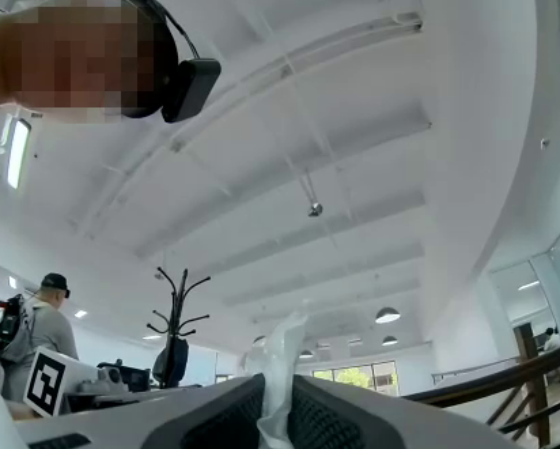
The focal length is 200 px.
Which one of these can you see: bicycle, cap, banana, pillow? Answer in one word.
Cap
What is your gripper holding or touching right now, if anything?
My gripper appears to be holding a crumpled, whitish piece of thin, soft material.
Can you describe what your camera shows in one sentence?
Looking up from the gripper, I see a large room with a white beamed ceiling and hanging lamps, a dark coat rack, a person in a cap on the left, and a blurred face at the top left.
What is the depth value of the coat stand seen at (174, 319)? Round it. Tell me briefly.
Close to 1.1 metres.
